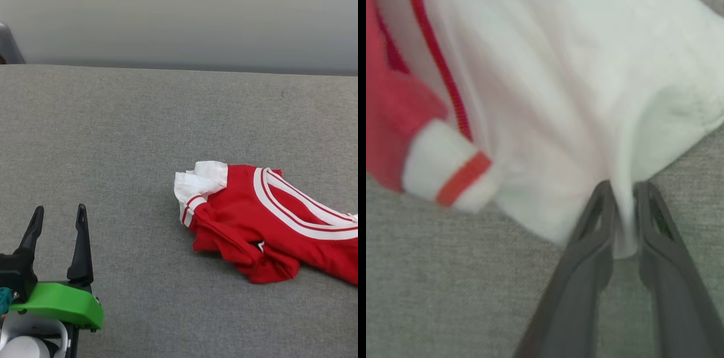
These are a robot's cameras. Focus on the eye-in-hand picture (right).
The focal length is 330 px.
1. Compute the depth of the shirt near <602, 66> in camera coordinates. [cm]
approximately 8.8 cm
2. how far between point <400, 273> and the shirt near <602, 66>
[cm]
approximately 9.4 cm
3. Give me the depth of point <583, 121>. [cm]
approximately 9.4 cm
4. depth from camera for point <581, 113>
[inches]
approximately 3.7 in
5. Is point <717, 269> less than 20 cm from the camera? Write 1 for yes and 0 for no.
1
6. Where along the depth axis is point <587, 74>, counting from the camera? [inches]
approximately 3.5 in
